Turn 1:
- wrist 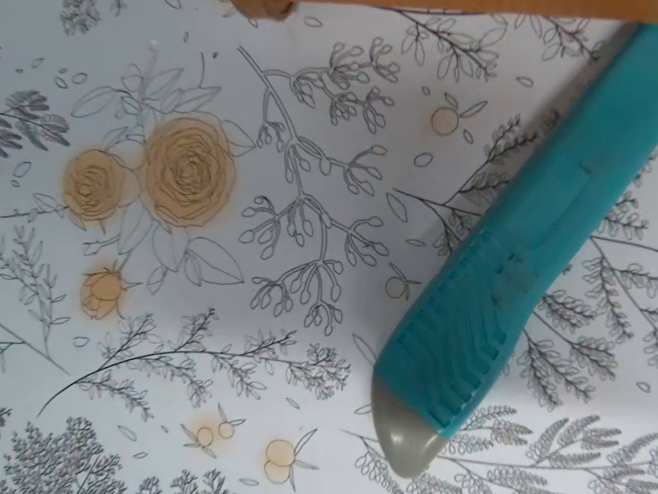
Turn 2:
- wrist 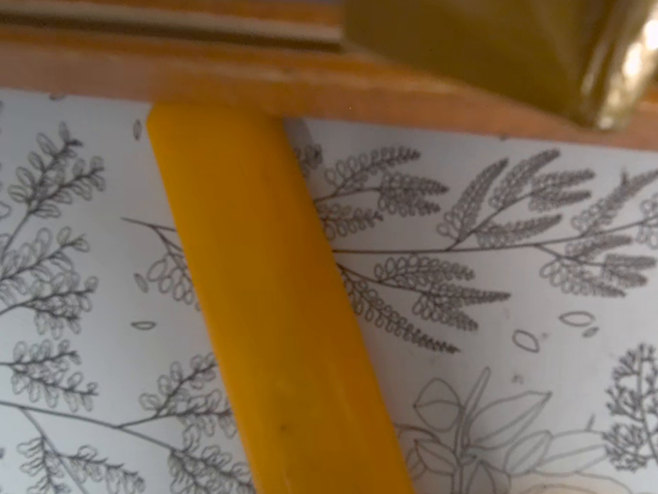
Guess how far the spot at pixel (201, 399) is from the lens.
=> 9.8 centimeters
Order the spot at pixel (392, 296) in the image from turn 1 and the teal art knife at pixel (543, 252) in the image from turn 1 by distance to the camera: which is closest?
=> the teal art knife at pixel (543, 252) in the image from turn 1
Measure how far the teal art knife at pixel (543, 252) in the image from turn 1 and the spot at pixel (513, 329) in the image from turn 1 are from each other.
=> 2.3 centimeters
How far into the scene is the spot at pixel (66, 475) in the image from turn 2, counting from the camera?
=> 10.4 centimeters
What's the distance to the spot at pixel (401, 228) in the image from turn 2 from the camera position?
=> 9.1 centimeters
